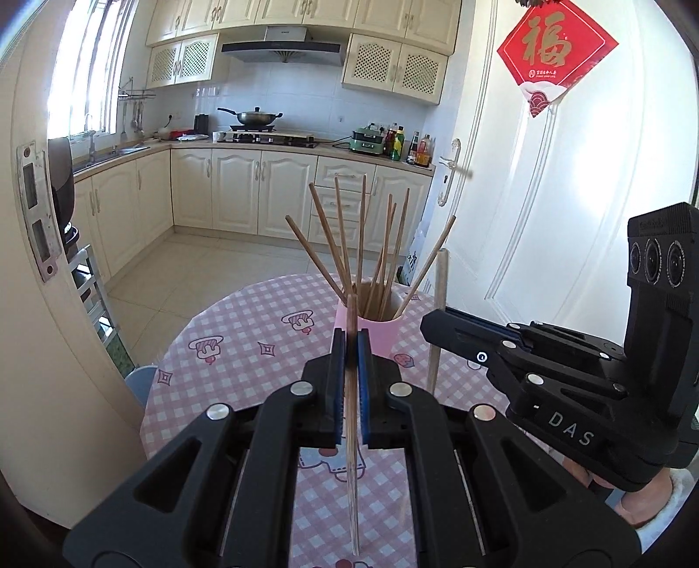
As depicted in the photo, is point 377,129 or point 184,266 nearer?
point 184,266

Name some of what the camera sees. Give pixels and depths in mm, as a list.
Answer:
- white door [546, 218]: 469 mm
- blue stool [140, 384]: 630 mm
- pink cup [380, 336]: 298 mm
- pink checked cloth [244, 332]: 373 mm

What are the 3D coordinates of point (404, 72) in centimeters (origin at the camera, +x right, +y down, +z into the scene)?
(39.5, -147.7, 160.8)

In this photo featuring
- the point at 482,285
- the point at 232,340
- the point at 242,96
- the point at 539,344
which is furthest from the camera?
the point at 242,96

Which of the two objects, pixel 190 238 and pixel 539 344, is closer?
pixel 539 344

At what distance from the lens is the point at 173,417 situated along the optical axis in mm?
226

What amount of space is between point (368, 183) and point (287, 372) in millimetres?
1670

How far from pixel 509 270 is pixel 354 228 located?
1.49 meters

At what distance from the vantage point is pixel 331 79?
6.084 feet

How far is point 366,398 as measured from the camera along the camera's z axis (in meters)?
0.08

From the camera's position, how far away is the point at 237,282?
1.57 metres

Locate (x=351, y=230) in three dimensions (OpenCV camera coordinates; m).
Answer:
(-0.005, -0.294, 2.004)

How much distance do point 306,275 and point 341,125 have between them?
6.497 ft

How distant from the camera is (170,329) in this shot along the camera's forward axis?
1.14 m

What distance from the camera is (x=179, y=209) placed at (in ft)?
6.15

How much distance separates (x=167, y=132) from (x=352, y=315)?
2735mm

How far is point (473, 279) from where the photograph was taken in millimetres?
724

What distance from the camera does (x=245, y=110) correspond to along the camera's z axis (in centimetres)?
194.6
